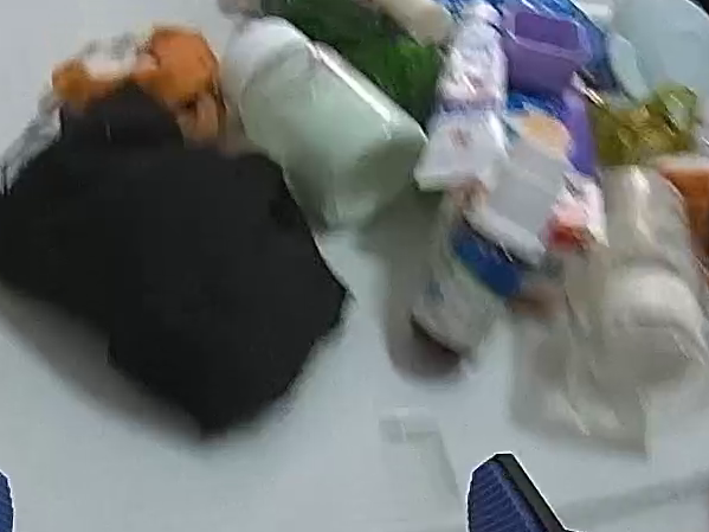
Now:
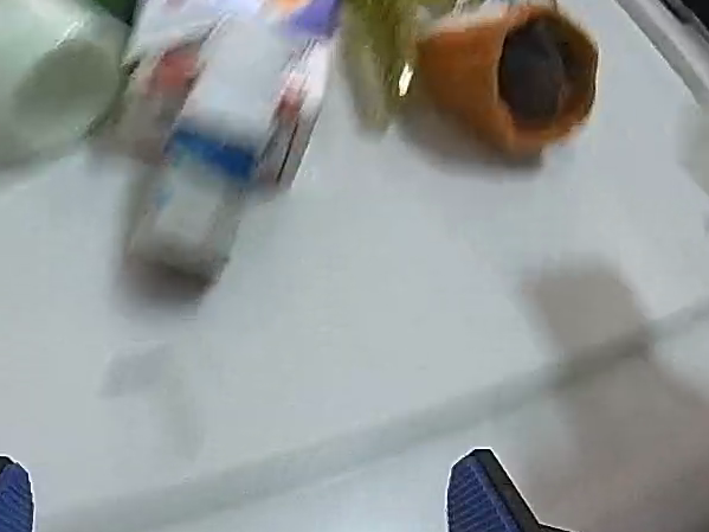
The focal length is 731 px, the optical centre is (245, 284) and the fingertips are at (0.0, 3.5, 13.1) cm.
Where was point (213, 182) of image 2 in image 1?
[482, 279]
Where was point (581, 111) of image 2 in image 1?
out of view
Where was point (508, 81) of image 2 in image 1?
out of view
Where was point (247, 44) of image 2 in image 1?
[524, 174]
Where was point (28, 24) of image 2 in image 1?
[352, 116]
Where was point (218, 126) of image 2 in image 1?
[499, 235]
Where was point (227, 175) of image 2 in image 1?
[496, 277]
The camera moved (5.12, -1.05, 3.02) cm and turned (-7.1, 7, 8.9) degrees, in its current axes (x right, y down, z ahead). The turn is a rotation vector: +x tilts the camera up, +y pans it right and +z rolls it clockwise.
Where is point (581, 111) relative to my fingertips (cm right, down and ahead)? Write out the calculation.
In image 1: out of view, so can't triangulate
Depth ≈ 22.1 cm
Right of the camera ≈ 11.2 cm
Down from the camera ≈ -5.8 cm
From the fingertips = (right, down, depth) − fingertips = (11.2, -5.8, 22.1) − (0.0, 3.5, 13.1) = (11.2, -9.3, 9.0) cm
Would the fingertips close on that exact spot? no
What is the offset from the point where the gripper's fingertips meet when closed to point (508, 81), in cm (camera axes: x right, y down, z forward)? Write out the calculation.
In image 1: out of view, so can't triangulate
Depth ≈ 21.6 cm
Right of the camera ≈ 8.4 cm
Down from the camera ≈ -6.5 cm
From the fingertips = (right, down, depth) − fingertips = (8.4, -6.5, 21.6) − (0.0, 3.5, 13.1) = (8.4, -10.0, 8.5) cm
Would the fingertips close on that exact spot? no
